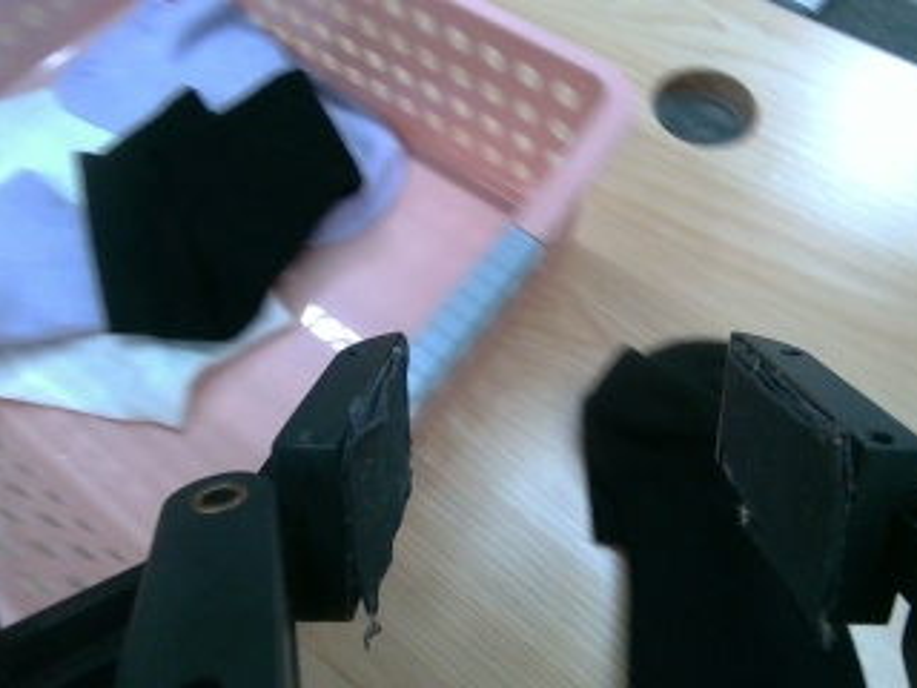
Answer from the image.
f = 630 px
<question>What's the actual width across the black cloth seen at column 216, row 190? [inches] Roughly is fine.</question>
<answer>4 in</answer>
